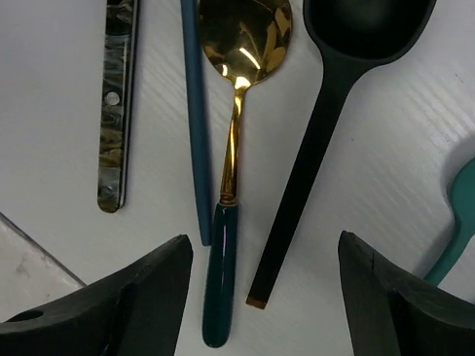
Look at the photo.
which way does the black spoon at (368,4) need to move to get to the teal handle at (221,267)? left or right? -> left
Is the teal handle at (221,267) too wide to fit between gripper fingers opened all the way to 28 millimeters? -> nope
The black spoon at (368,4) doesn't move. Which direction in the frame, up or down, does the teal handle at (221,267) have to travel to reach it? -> up
